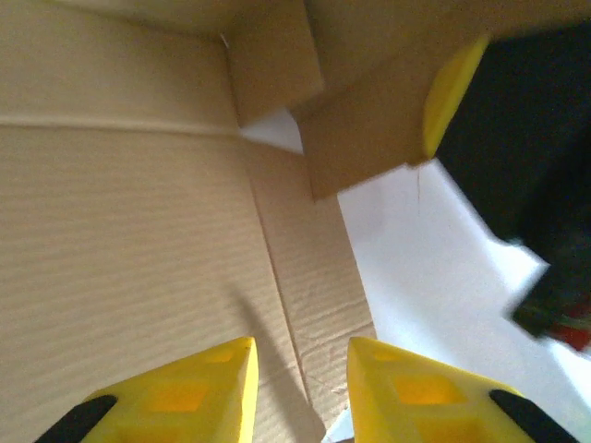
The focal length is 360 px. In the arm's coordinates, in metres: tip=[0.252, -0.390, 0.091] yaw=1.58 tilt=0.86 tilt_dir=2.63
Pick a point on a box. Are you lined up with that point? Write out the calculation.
Box: at (139, 232)
Going straight down, the gripper lands at: (219, 343)
Gap right in the picture ≈ -0.036 m
Gap up in the picture ≈ 0.045 m
Picture right, in the arm's axes = (cos(yaw), sin(yaw)) = (cos(1.58), sin(1.58)) = (-0.009, 1.000)
Picture up, in the arm's axes = (-sin(yaw), cos(yaw)) = (-1.000, -0.009)
Move = gap right × picture right + gap up × picture up = -0.036 × (-0.009, 1.000) + 0.045 × (-1.000, -0.009) = (-0.045, -0.036) m
Goal = tip + move = (0.252, -0.390) + (-0.045, -0.036) = (0.207, -0.426) m
Length of the move = √((-0.045)² + (-0.036)²) = 0.058 m
Lined up (within 0.02 m)? 0.058 ≥ 0.02, so no
